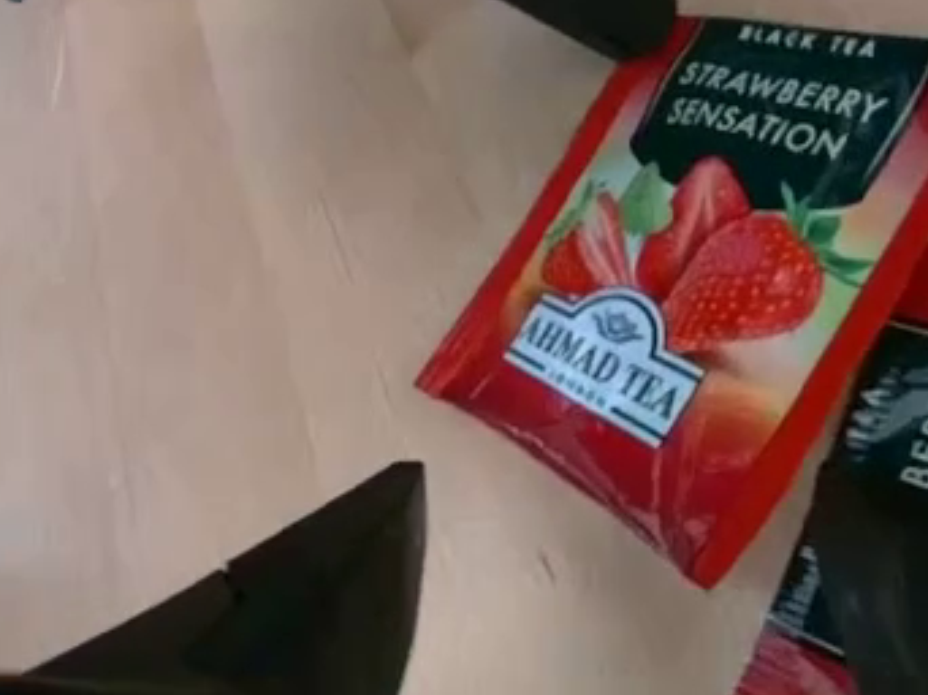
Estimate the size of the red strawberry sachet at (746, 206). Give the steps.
Physical span ~ 7.7 cm
Opposite edges: (571, 482), (857, 33)
Span in pixels = sqrt((857 - 571)**2 + (482 - 33)**2) = 532 px
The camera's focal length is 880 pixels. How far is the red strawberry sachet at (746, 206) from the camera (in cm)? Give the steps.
Depth = focal length * physical span / span in pixels = 880 * 7.7 / 532 = 12.7 cm
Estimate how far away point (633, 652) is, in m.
0.115
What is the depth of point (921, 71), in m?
0.120
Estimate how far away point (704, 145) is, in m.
0.134
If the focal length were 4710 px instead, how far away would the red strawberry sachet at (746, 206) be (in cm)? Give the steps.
Depth = focal length * physical span / span in pixels = 4710 * 7.7 / 532 = 68.2 cm
